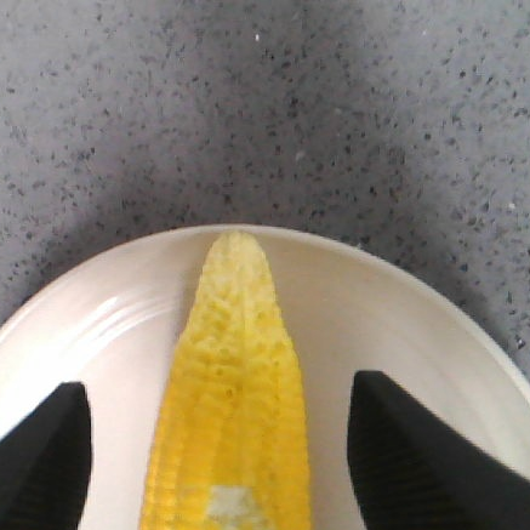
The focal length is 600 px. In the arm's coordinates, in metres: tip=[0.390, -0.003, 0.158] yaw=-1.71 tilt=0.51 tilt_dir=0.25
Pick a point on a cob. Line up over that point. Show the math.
Cob: at (226, 509)
Going straight down, the gripper lands at: (236, 403)
Gap right in the picture ≈ -0.001 m
Gap up in the picture ≈ -0.021 m
Picture right, in the arm's axes = (cos(yaw), sin(yaw)) = (cos(-1.71), sin(-1.71)) = (-0.139, -0.990)
Picture up, in the arm's axes = (-sin(yaw), cos(yaw)) = (0.990, -0.139)
Move = gap right · picture right + gap up · picture up = -0.001 · (-0.139, -0.990) + (-0.021) · (0.990, -0.139) = (-0.021, 0.004) m
New position = tip + move = (0.390, -0.003) + (-0.021, 0.004) = (0.369, 0.001) m
Distance to move = √((-0.021)² + 0.004²) = 0.021 m
Lined up before the move (within 0.02 m)? 0.021 ≥ 0.02, so no
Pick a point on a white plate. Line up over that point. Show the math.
White plate: at (102, 328)
Going straight down, the gripper lands at: (236, 403)
Gap right in the picture ≈ -0.048 m
Gap up in the picture ≈ 0.017 m
Picture right, in the arm's axes = (cos(yaw), sin(yaw)) = (cos(-1.71), sin(-1.71)) = (-0.139, -0.990)
Picture up, in the arm's axes = (-sin(yaw), cos(yaw)) = (0.990, -0.139)
Move = gap right · picture right + gap up · picture up = -0.048 · (-0.139, -0.990) + 0.017 · (0.990, -0.139) = (0.024, 0.045) m
New position = tip + move = (0.390, -0.003) + (0.024, 0.045) = (0.414, 0.042) m
Distance to move = √(0.024² + 0.045²) = 0.051 m
Lined up before the move (within 0.02 m)? 0.051 ≥ 0.02, so no
